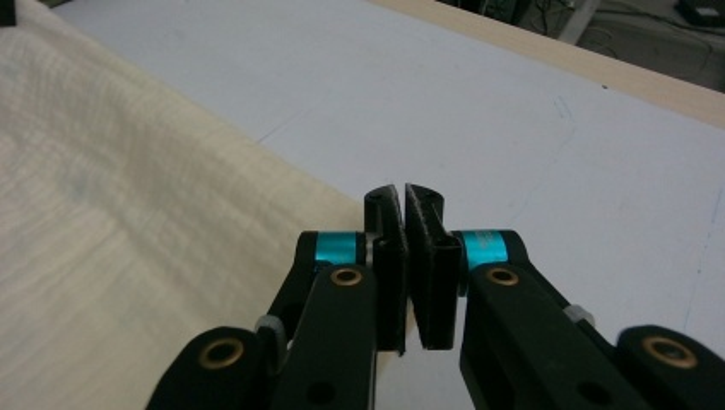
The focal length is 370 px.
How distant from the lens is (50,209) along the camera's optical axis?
0.179m

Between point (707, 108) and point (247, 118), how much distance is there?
276 mm

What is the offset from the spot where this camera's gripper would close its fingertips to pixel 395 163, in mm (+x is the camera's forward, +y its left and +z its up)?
(81, -9, 28)

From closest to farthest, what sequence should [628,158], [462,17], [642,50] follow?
[628,158]
[462,17]
[642,50]

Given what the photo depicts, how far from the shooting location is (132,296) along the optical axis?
0.496 ft

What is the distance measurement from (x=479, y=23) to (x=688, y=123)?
15.9 centimetres

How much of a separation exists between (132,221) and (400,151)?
135 millimetres

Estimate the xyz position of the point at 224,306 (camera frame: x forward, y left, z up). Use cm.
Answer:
(13.7, 5.1, -3.8)

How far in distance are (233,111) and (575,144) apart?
0.195m

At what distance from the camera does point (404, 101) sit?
0.737 feet

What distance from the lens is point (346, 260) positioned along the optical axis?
81mm

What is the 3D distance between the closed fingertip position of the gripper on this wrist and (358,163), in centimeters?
8.7

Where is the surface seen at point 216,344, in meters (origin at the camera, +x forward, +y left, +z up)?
(0.056, 0.022, -0.021)

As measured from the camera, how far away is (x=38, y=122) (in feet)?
0.689

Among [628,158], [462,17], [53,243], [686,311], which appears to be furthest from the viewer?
[462,17]

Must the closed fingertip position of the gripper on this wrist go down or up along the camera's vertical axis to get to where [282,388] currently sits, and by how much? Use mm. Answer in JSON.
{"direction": "down", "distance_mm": 16}

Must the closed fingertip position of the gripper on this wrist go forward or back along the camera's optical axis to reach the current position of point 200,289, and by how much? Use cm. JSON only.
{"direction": "forward", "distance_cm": 3.5}

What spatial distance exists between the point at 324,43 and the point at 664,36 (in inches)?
70.43

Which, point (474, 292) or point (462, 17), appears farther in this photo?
point (462, 17)

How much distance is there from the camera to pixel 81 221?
6.86 inches

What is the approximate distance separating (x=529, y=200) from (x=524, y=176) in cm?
1.5

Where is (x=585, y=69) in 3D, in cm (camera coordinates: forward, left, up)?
(24.7, -15.0, 9.1)

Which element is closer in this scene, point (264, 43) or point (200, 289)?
point (200, 289)

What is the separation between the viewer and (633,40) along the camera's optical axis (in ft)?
4.761

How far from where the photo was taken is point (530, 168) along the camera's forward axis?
0.189 metres

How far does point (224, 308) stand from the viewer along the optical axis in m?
0.136

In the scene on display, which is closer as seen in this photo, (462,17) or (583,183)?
(583,183)
